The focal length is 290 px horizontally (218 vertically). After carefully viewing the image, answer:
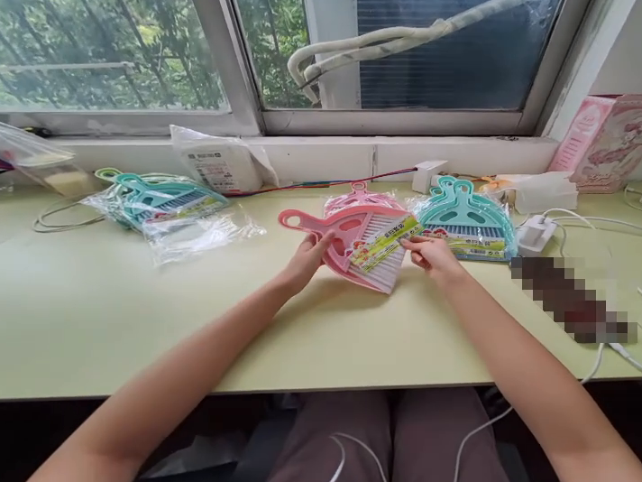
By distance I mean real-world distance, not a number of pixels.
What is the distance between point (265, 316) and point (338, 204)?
1.129 ft

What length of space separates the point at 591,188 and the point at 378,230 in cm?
59.8

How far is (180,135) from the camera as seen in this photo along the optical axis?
2.022ft

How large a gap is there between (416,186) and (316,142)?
0.280 metres

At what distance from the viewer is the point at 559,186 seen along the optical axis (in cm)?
51.5

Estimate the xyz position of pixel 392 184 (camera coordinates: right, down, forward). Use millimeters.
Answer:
(185, -194, 712)

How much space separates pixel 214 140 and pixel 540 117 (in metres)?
0.780

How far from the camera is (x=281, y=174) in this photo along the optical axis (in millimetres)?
733

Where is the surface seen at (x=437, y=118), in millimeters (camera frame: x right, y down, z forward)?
(296, -415, 659)

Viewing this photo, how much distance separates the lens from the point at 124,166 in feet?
2.882

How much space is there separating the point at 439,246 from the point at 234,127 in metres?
0.639

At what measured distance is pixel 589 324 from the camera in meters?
0.284

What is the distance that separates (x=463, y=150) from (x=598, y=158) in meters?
0.295

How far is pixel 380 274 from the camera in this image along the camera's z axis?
40.6 centimetres

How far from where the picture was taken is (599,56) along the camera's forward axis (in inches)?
16.82

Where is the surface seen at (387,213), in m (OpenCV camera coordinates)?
(0.103, -0.056, 0.433)

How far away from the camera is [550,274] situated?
36.4 cm

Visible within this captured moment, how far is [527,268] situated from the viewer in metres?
0.395
